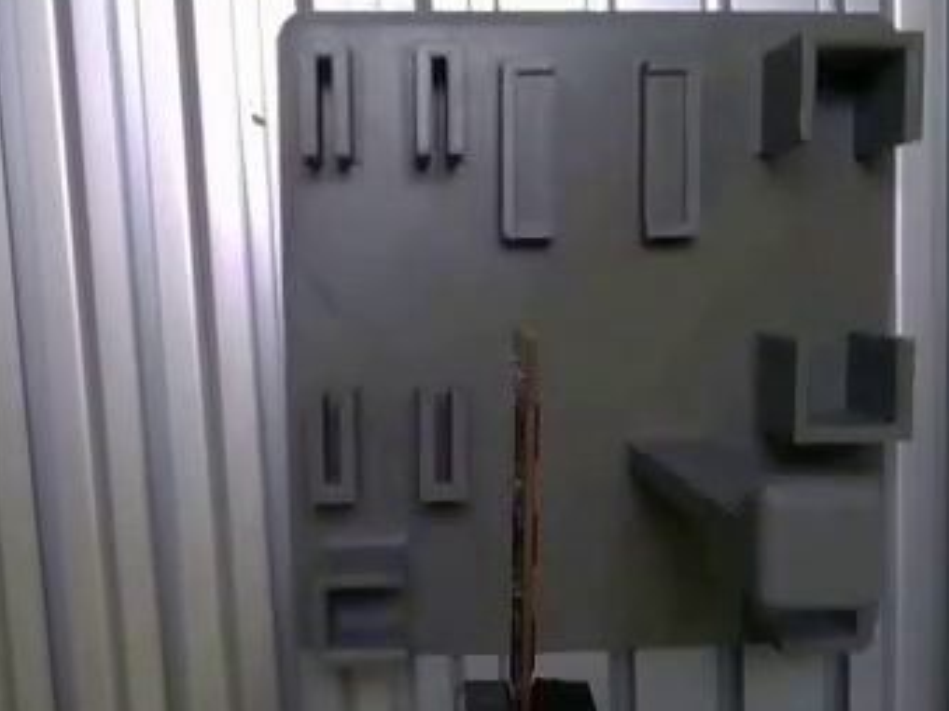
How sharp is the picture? It is rather soft and blurry, with little fine detail.
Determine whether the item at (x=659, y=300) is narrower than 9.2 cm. No.
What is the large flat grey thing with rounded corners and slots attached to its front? A mounting board with holders
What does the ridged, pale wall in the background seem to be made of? It looks like corrugated sheet metal.
